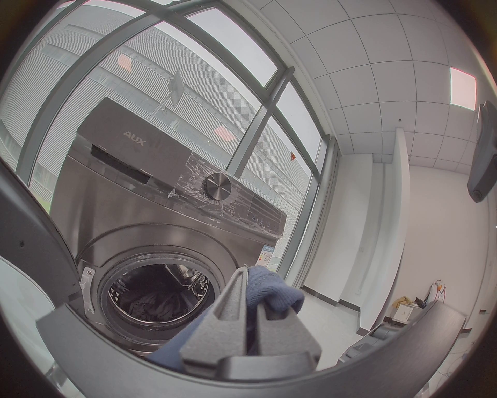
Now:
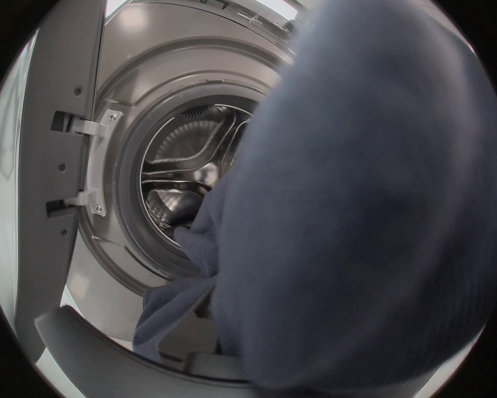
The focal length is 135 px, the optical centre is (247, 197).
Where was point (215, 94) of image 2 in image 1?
[145, 264]
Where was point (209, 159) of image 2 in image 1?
hidden
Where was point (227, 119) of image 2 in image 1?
hidden
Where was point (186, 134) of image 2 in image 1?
hidden
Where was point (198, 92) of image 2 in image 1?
[134, 264]
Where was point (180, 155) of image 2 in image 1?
hidden
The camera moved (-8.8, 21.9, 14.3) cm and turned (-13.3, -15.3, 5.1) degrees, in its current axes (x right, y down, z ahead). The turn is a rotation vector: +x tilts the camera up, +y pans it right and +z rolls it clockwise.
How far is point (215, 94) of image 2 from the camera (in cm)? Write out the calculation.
Match in image 1: (145, 264)
Lens distortion: too large to triangulate
Depth by eye ≈ 14.0 cm
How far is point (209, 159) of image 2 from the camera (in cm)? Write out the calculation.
Match in image 1: hidden, so can't triangulate
Depth by eye ≈ 42.2 cm
